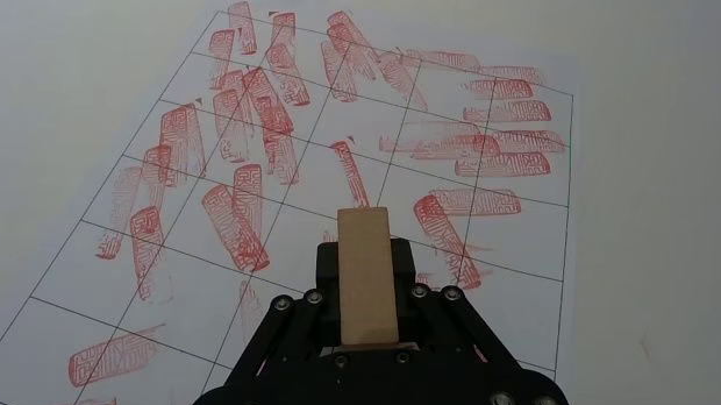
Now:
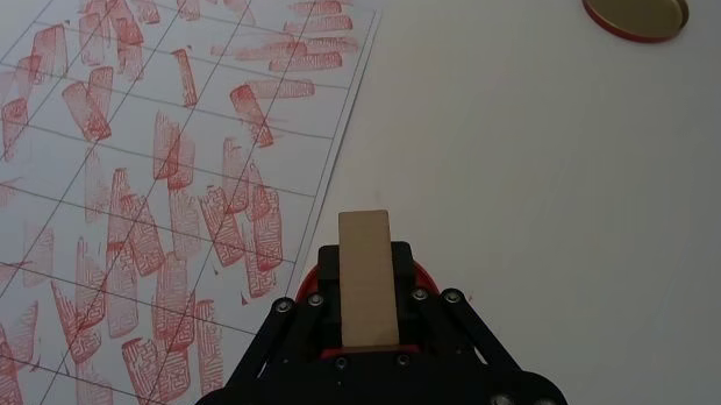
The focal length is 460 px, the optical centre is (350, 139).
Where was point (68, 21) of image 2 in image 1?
[199, 100]
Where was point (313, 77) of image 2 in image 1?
[515, 187]
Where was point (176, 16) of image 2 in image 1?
[328, 96]
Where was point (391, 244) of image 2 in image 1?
on the gripper
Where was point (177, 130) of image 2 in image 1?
hidden
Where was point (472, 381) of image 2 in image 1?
on the gripper
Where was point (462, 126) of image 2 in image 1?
[717, 261]
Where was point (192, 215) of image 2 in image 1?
hidden
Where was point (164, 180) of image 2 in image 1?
hidden
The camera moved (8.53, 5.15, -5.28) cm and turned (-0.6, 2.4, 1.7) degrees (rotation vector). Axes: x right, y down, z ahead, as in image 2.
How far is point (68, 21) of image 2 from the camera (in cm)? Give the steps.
Same point in image 1: (199, 100)
Lens distortion: small
Without the rotation = (199, 100) rotated by (0.6, -2.4, -1.7) degrees = (176, 99)
Parallax in x = 176 - 68 = 108 px
Pixels from centre = 176 - 350 = -174 px
Depth = (focal length × move right - pixels from centre × move ahead) / parallax = (460 × 8.53 - (-174) × (-5.28)) / 108 = (3923.8 - 918.72) / 108 = 3005.08 / 108 = 27.8 cm
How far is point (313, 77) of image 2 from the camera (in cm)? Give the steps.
Same point in image 1: (515, 187)
Lens distortion: small
Without the rotation = (515, 187) rotated by (0.6, -2.4, -1.7) degrees = (495, 177)
Parallax in x = 495 - 313 = 182 px
Pixels from centre = 495 - 350 = 145 px
Depth = (focal length × move right - pixels from centre × move ahead) / parallax = (460 × 8.53 - 145 × (-5.28)) / 182 = (3923.8 - (-765.6)) / 182 = 4689.4 / 182 = 25.8 cm
